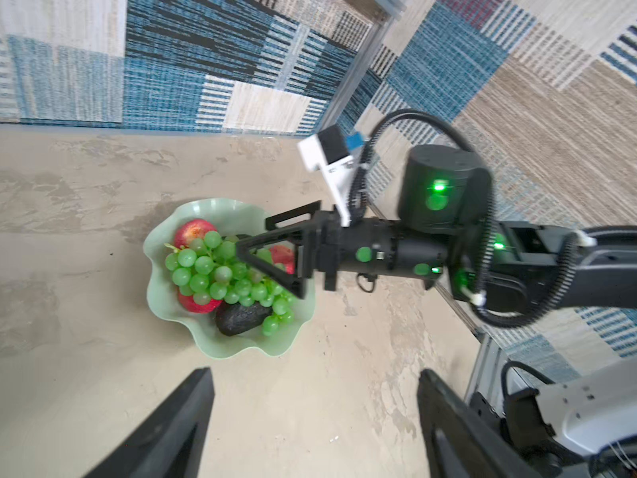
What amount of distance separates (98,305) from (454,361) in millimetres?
627

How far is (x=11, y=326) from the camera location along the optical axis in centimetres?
25.3

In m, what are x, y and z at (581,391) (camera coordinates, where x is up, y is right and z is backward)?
(-0.176, 0.327, -0.346)

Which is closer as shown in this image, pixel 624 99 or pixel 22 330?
pixel 22 330

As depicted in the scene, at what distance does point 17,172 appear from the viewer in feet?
1.09

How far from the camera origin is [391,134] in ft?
2.48

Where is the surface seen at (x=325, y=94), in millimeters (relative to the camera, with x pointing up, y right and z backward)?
(402, 19, -782)

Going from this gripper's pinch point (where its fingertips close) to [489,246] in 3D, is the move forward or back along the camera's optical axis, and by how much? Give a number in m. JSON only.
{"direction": "forward", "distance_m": 0.133}

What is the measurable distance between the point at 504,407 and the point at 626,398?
0.467ft

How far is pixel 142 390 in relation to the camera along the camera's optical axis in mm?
279

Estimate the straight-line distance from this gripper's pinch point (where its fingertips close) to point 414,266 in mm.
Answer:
201

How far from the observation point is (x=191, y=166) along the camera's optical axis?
49.8cm

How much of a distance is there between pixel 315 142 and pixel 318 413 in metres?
0.32

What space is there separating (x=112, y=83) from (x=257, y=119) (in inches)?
12.60

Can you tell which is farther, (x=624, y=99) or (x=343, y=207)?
(x=624, y=99)

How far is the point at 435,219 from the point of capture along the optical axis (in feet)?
0.79

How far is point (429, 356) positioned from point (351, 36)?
733 millimetres

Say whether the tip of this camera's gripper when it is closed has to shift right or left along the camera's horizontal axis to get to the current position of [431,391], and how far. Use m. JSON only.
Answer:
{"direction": "right", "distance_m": 0.039}

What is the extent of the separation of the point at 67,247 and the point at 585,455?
681 millimetres

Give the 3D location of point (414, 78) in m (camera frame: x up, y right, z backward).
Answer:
(0.388, 0.245, -0.681)

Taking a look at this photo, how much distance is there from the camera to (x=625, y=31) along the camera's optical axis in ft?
1.49

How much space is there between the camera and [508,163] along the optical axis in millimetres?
599

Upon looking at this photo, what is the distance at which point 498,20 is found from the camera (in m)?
0.55

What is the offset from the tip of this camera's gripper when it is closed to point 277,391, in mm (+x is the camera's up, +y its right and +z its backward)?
(-136, -51, -255)

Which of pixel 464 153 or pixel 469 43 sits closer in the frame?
pixel 464 153

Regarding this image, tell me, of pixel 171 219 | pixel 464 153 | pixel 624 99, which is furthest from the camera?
pixel 624 99

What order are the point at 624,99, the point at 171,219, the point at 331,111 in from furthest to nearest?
the point at 331,111 → the point at 624,99 → the point at 171,219
